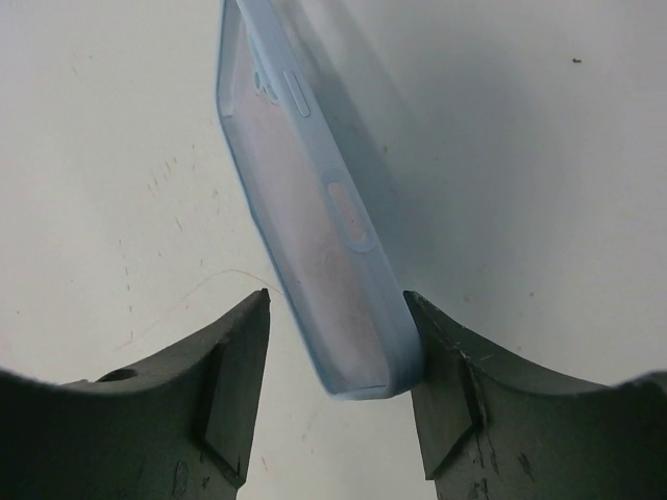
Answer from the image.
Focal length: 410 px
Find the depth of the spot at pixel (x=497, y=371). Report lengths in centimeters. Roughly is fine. 8 centimeters
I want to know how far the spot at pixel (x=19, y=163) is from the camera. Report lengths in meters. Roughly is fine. 0.32 meters
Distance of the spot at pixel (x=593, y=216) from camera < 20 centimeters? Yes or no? yes
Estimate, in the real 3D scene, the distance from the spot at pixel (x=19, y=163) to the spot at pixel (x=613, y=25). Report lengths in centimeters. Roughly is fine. 39 centimeters
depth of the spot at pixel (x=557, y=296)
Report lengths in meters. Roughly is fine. 0.14 meters
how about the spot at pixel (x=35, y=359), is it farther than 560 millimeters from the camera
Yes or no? no
